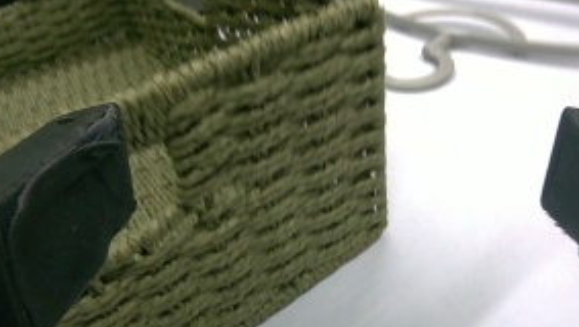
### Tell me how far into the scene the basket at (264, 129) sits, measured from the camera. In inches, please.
5.9

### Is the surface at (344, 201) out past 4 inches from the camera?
yes

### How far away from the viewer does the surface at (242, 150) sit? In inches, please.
5.8

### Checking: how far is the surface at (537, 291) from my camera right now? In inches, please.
7.3

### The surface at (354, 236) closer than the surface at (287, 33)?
no

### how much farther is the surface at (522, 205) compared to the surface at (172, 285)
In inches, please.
2.6

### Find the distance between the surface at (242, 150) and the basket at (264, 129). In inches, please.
0.4

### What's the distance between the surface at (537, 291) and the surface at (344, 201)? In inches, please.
3.5

